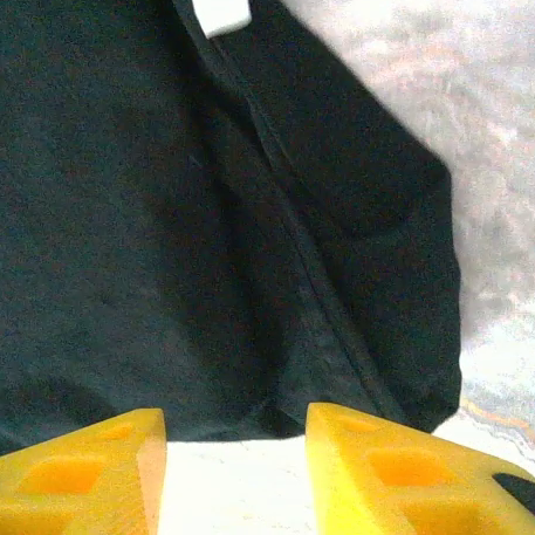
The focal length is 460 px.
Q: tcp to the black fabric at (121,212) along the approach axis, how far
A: 54 mm
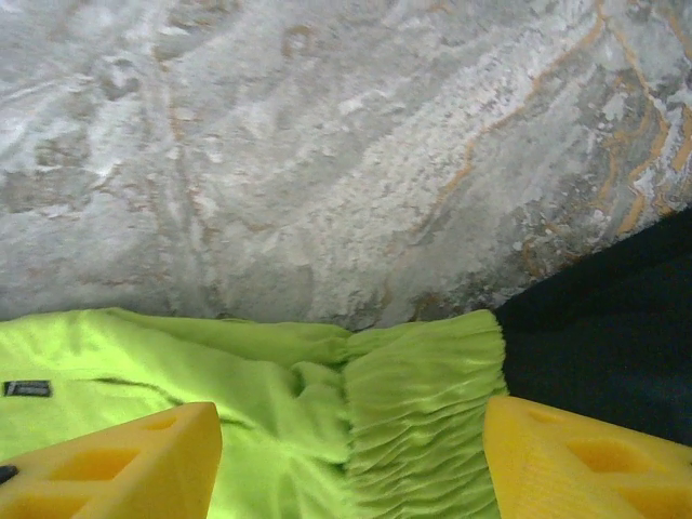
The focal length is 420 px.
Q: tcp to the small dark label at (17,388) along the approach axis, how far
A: 130 mm
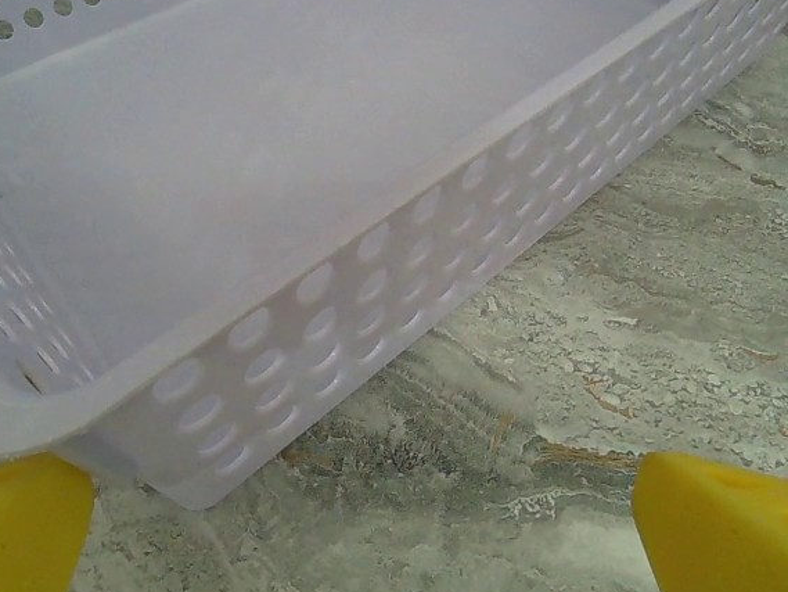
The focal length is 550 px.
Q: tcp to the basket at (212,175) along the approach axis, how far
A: 146 mm
